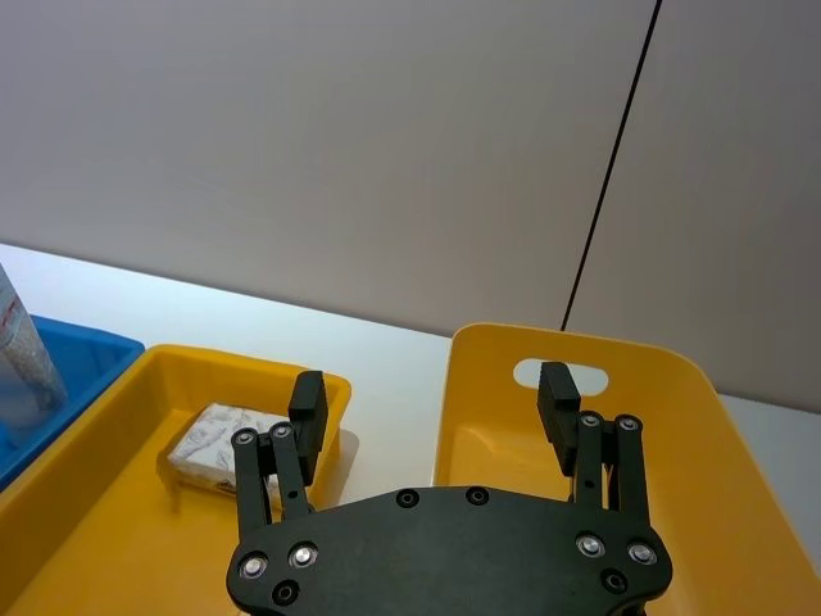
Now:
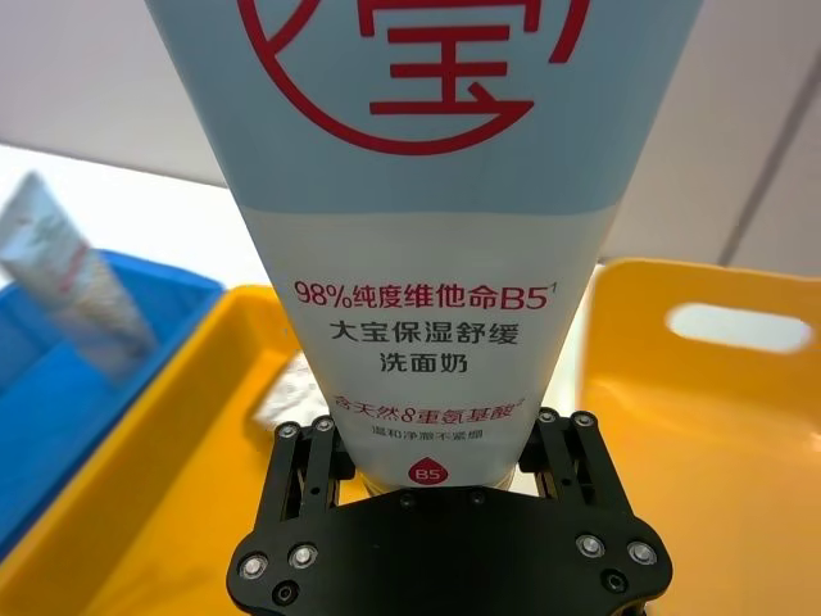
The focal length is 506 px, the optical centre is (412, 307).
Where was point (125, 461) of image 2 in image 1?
[37, 496]
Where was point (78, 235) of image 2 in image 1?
[13, 292]
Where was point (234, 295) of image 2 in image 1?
[153, 352]
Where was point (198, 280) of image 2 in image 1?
[117, 340]
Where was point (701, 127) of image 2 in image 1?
[530, 235]
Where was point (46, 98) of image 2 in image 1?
out of view
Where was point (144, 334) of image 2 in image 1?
[58, 388]
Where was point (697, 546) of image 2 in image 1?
hidden
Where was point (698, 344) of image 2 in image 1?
[537, 392]
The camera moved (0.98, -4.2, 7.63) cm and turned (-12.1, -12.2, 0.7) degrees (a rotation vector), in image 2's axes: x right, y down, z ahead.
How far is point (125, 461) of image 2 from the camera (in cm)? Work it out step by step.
Match in image 1: (37, 496)
Lens distortion: small
Corrected for the turn = (37, 496) rotated by (12.1, 12.2, -0.7) degrees = (198, 370)
Shift in y = 370 - 461 = -91 px
Pixels from centre = 370 - 307 = 63 px
Depth = (focal length * move down - pixels from centre * move ahead) / shift = (506 * (-4.2) - 63 * 7.63) / (-91) = (-2125.2 - 480.69) / (-91) = -2605.89 / (-91) = 28.6 cm
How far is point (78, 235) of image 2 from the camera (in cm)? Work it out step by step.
Match in image 1: (13, 292)
Lens distortion: small
Corrected for the turn = (13, 292) rotated by (12.1, 12.2, -0.7) degrees = (157, 195)
Shift in x = 157 - 78 = 79 px
Pixels from centre = 157 - 412 = -255 px
Depth = (focal length * move right - pixels from centre * move ahead) / shift = (506 * 0.98 - (-255) * 7.63) / 79 = (495.88 - (-1945.65)) / 79 = 2441.53 / 79 = 30.9 cm
